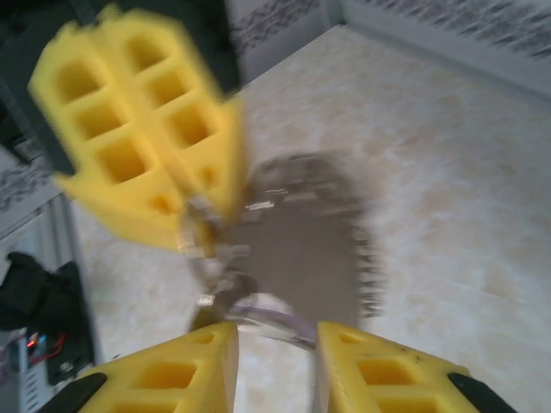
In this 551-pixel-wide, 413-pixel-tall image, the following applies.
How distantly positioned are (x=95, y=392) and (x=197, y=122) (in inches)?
2.61

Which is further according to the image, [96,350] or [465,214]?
[96,350]

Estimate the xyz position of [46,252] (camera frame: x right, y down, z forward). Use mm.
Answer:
(-435, 80, 635)

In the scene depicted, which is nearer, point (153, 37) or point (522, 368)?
point (153, 37)

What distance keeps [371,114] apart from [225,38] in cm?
48.8

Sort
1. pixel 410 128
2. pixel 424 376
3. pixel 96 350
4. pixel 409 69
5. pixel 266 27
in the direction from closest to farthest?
pixel 424 376 → pixel 96 350 → pixel 410 128 → pixel 409 69 → pixel 266 27

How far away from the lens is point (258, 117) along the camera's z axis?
26.29 inches

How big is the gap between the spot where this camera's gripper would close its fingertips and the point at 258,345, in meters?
0.34

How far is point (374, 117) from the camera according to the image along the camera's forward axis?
0.57 meters

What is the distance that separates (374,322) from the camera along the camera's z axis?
0.39 metres

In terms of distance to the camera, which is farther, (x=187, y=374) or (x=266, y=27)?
(x=266, y=27)

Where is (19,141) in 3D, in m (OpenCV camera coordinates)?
(-0.095, -0.025, 0.124)

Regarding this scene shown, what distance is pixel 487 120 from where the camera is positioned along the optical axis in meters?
0.49

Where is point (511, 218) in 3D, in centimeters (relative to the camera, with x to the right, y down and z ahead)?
(28.4, 1.1, 40.4)

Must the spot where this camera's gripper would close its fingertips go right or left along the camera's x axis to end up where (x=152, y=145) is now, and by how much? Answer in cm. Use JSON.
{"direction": "left", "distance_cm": 3.1}

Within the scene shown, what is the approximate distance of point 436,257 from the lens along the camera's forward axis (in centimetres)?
40.5

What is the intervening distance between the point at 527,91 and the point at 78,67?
0.61 metres

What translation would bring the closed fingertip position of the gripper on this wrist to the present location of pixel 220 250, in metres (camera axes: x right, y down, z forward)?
(-0.016, -0.024, 0.000)

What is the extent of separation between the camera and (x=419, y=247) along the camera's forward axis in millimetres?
419

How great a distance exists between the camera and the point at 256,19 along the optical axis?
724 mm

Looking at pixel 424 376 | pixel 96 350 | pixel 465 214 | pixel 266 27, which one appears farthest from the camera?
pixel 266 27

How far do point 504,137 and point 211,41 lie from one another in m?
0.51

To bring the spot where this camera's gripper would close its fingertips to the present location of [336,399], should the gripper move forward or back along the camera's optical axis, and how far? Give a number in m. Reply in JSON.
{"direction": "back", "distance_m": 0.027}

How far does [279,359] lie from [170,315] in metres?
0.17

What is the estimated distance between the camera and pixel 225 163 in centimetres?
8.8

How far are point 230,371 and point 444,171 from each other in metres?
0.47

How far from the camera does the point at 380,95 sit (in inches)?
23.44
